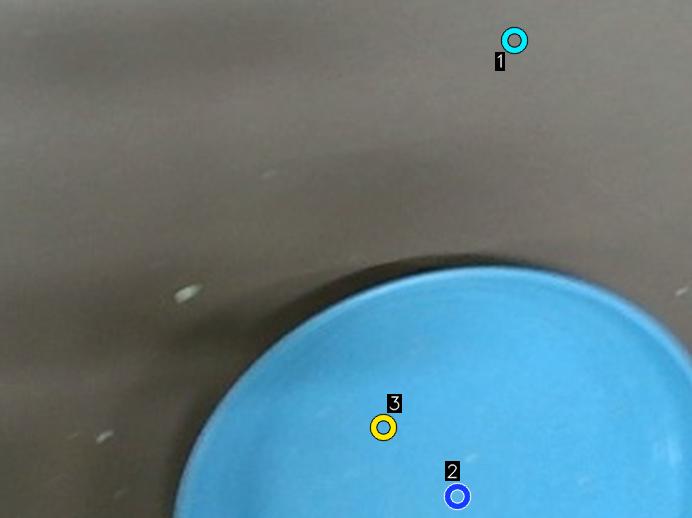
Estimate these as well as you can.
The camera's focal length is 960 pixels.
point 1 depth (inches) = 12.5
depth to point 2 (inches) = 14.3
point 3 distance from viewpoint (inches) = 13.7
